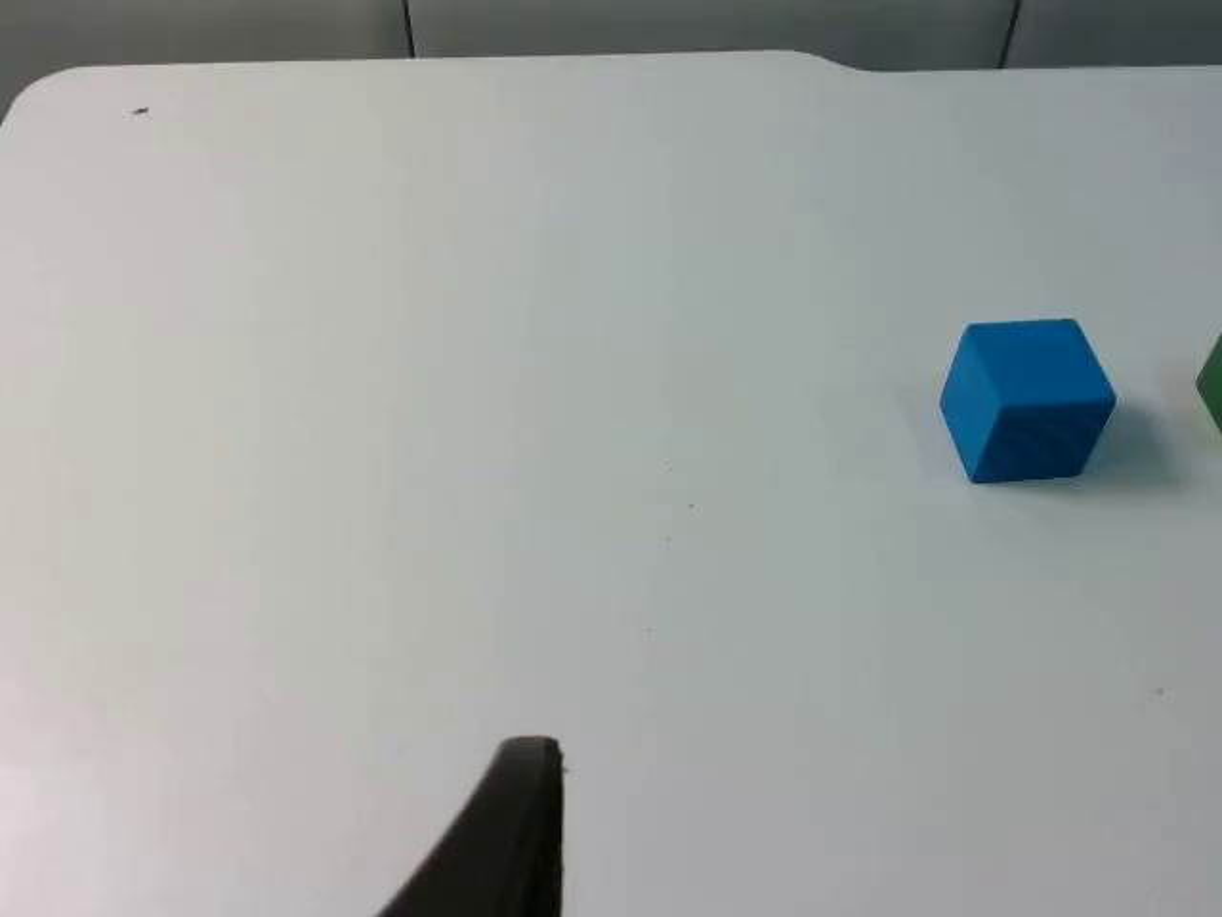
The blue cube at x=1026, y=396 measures 7.8 cm across.
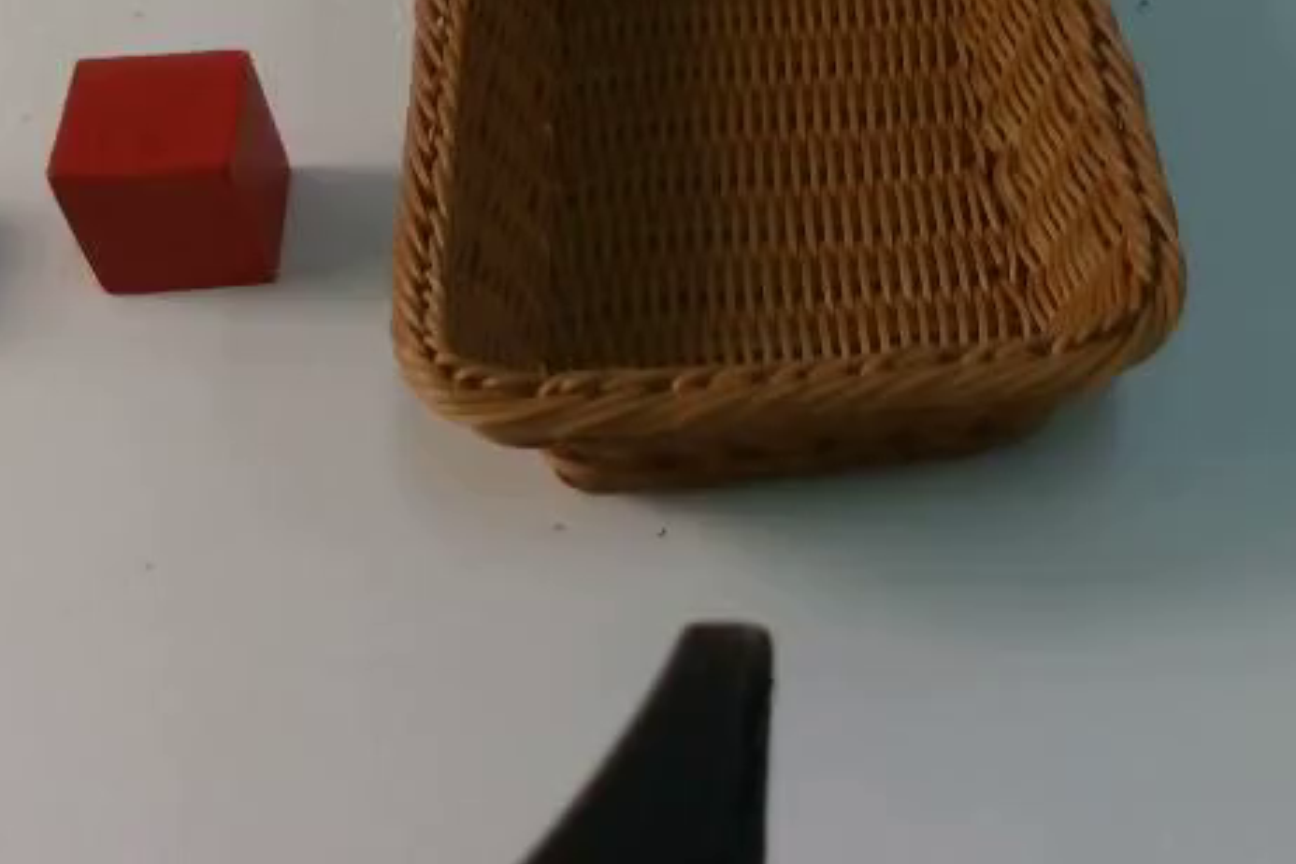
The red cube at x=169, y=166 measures 7.1 cm across.
